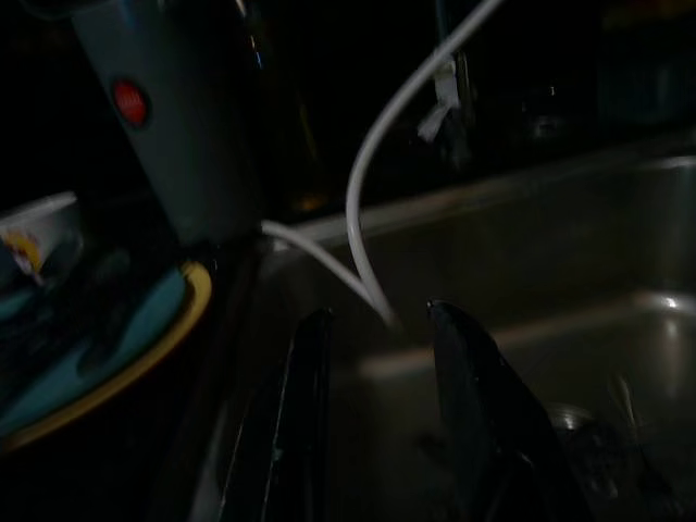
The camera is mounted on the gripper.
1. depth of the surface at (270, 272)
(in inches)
18.6 inches.
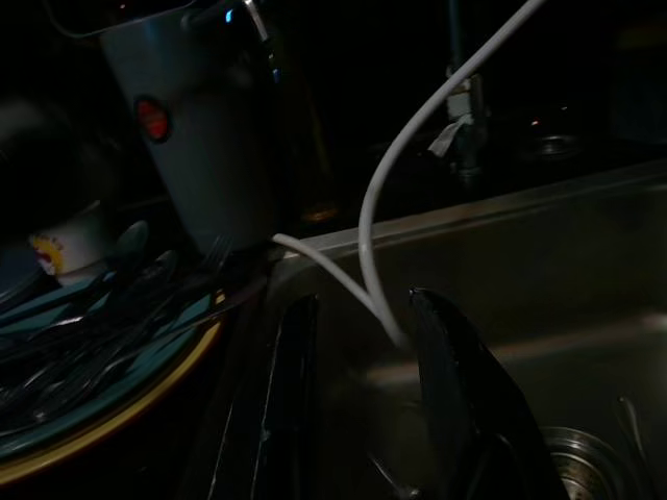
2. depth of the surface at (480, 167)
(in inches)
20.4 inches.
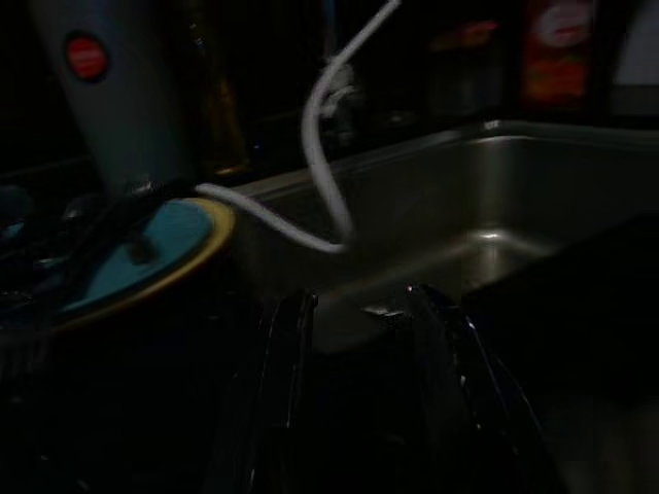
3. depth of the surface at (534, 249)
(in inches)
26.3 inches.
